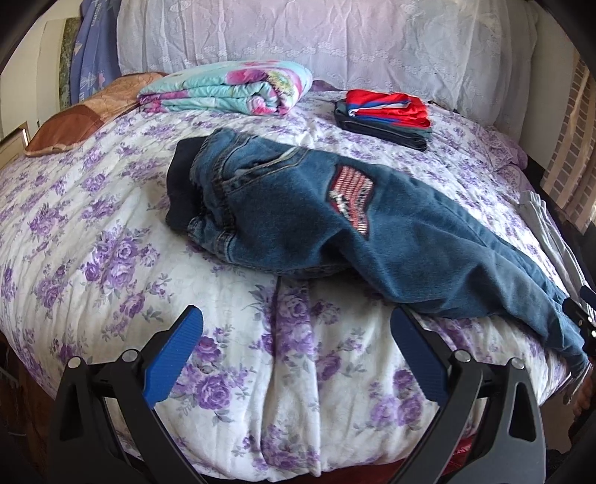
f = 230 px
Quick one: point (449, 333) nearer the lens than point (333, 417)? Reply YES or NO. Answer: NO
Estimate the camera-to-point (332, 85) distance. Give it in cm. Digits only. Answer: 71.7
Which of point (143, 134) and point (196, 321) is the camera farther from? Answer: point (143, 134)
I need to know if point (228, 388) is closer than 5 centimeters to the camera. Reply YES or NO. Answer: NO
